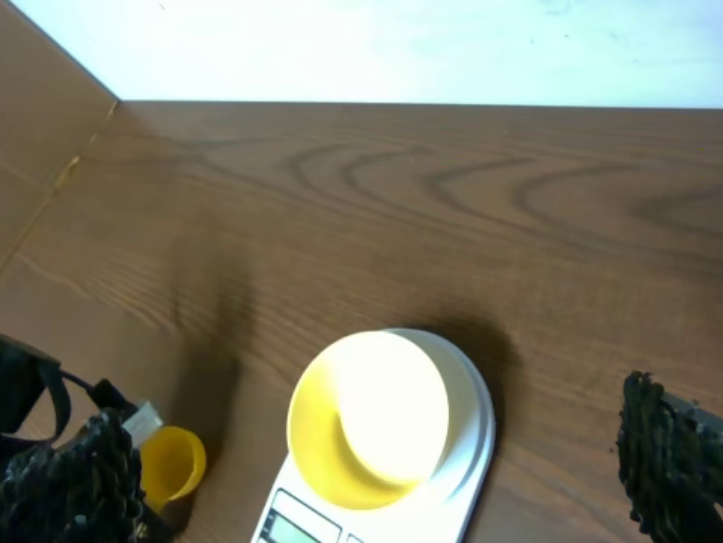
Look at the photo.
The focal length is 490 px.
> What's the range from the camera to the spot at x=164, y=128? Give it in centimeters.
It's 79.4 centimeters away.
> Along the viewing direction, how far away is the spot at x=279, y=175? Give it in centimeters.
Close to 61.3 centimeters.
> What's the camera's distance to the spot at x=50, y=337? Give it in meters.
0.672 meters, roughly.
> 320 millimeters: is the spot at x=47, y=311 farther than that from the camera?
yep
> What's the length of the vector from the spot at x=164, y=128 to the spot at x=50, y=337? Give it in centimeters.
approx 36.3 centimeters
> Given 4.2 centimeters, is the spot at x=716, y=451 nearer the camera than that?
nope
